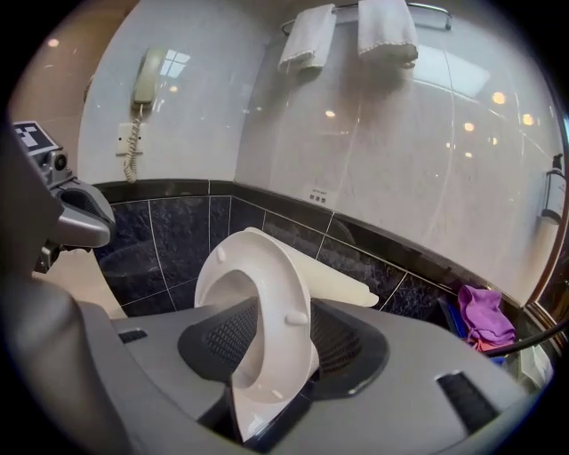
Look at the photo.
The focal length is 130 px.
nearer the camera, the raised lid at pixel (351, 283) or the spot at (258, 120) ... the raised lid at pixel (351, 283)
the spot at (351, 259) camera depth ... 32.8 cm
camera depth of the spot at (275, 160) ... 40.9 cm
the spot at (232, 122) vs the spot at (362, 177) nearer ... the spot at (362, 177)
